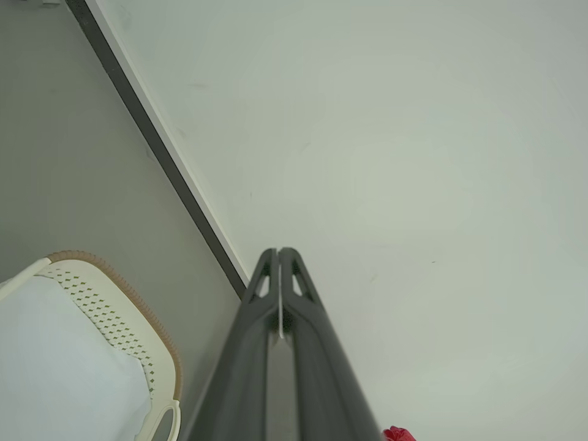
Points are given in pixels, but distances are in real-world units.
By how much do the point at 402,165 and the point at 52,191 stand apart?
2.299 ft

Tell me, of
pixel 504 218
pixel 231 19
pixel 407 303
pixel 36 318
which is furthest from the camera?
pixel 407 303

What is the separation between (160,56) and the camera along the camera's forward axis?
638 mm

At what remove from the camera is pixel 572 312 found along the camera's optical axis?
0.842 m

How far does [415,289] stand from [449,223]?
22.2 cm

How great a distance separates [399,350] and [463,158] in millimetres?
659

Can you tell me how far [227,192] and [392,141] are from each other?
0.420 meters

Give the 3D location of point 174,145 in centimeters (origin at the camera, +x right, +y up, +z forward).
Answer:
(-29.8, 18.8, 73.3)

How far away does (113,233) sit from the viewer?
22.62 inches

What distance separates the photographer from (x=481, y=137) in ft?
2.146

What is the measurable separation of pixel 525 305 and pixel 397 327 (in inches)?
13.80

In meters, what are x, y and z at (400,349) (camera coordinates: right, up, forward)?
(0.359, -0.433, 0.999)

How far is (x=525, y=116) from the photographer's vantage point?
62.5cm

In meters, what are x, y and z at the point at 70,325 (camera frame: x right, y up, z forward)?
(-0.324, -0.153, 0.398)

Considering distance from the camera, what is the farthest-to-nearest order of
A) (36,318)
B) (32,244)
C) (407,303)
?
1. (407,303)
2. (32,244)
3. (36,318)

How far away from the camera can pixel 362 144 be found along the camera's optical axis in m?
0.688

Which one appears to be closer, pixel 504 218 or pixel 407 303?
pixel 504 218

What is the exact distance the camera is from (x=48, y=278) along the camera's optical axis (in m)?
0.371

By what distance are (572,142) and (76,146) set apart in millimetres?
1000

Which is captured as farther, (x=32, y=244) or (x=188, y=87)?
(x=188, y=87)

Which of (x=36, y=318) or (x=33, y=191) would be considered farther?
(x=33, y=191)

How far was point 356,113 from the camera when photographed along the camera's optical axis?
65.5cm

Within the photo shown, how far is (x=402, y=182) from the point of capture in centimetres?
72.0
